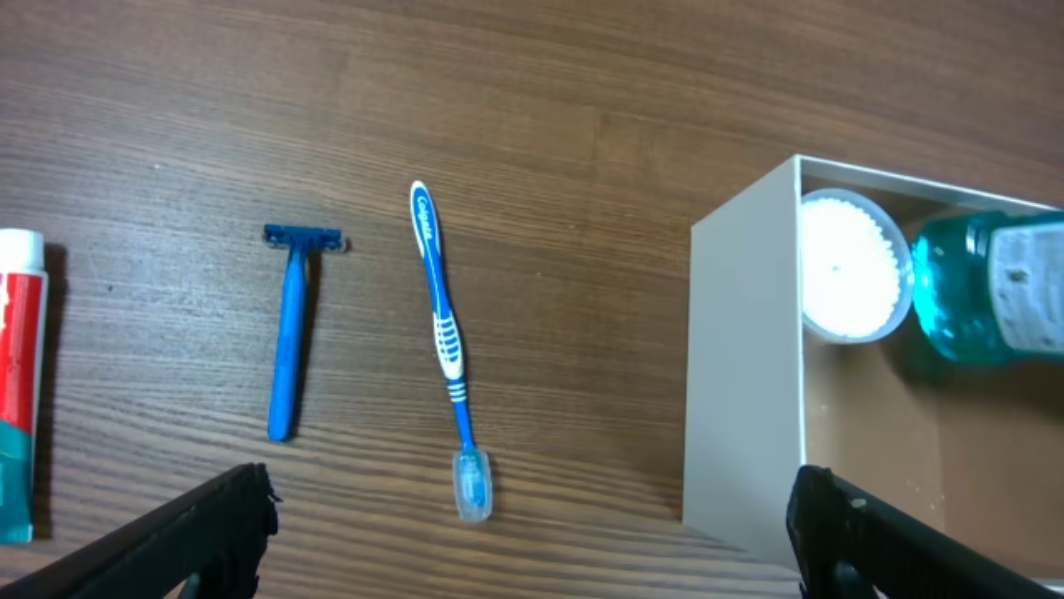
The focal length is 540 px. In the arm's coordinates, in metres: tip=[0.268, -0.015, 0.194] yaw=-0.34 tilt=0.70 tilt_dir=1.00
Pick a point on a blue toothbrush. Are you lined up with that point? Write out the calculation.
Blue toothbrush: at (471, 465)
Going straight down, the gripper lands at: (458, 446)
Offset right in the picture ≈ 0.006 m
Offset up in the picture ≈ -0.008 m
Picture right, in the arm's axes = (cos(yaw), sin(yaw)) = (cos(-0.34), sin(-0.34)) = (0.943, -0.333)
Picture up, in the arm's axes = (-sin(yaw), cos(yaw)) = (0.333, 0.943)
Move = offset right × picture right + offset up × picture up = 0.006 × (0.943, -0.333) + (-0.008) × (0.333, 0.943) = (0.003, -0.010) m
Target = tip + move = (0.268, -0.015) + (0.003, -0.010) = (0.271, -0.025) m
Distance to move = √(0.003² + (-0.010)²) = 0.010 m
Lined up (within 0.02 m)? 0.010 < 0.02, so yes
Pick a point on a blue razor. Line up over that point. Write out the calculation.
Blue razor: at (305, 240)
Going straight down, the gripper lands at: (458, 446)
Offset right in the picture ≈ -0.086 m
Offset up in the picture ≈ 0.106 m
Picture right, in the arm's axes = (cos(yaw), sin(yaw)) = (cos(-0.34), sin(-0.34)) = (0.943, -0.333)
Picture up, in the arm's axes = (-sin(yaw), cos(yaw)) = (0.333, 0.943)
Move = offset right × picture right + offset up × picture up = -0.086 × (0.943, -0.333) + 0.106 × (0.333, 0.943) = (-0.046, 0.129) m
Target = tip + move = (0.268, -0.015) + (-0.046, 0.129) = (0.222, 0.114) m
Distance to move = √((-0.046)² + 0.129²) = 0.137 m
Lined up to begin with (within 0.02 m)? 0.137 ≥ 0.02, so no
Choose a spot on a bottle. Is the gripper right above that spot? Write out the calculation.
Bottle: at (988, 255)
Going straight down, the gripper lands at: (458, 446)
Offset right in the picture ≈ 0.237 m
Offset up in the picture ≈ 0.091 m
Picture right, in the arm's axes = (cos(yaw), sin(yaw)) = (cos(-0.34), sin(-0.34)) = (0.943, -0.333)
Picture up, in the arm's axes = (-sin(yaw), cos(yaw)) = (0.333, 0.943)
Move = offset right × picture right + offset up × picture up = 0.237 × (0.943, -0.333) + 0.091 × (0.333, 0.943) = (0.254, 0.007) m
Target = tip + move = (0.268, -0.015) + (0.254, 0.007) = (0.522, -0.008) m
Distance to move = √(0.254² + 0.007²) = 0.254 m
Lined up (within 0.02 m)? 0.254 ≥ 0.02, so no
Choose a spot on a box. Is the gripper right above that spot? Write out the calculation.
Box: at (936, 431)
Going straight down, the gripper lands at: (458, 446)
Offset right in the picture ≈ 0.315 m
Offset up in the picture ≈ 0.010 m
Picture right, in the arm's axes = (cos(yaw), sin(yaw)) = (cos(-0.34), sin(-0.34)) = (0.943, -0.333)
Picture up, in the arm's axes = (-sin(yaw), cos(yaw)) = (0.333, 0.943)
Move = offset right × picture right + offset up × picture up = 0.315 × (0.943, -0.333) + 0.010 × (0.333, 0.943) = (0.300, -0.095) m
Target = tip + move = (0.268, -0.015) + (0.300, -0.095) = (0.568, -0.110) m
Distance to move = √(0.300² + (-0.095)²) = 0.315 m
Lined up (within 0.02 m)? 0.315 ≥ 0.02, so no
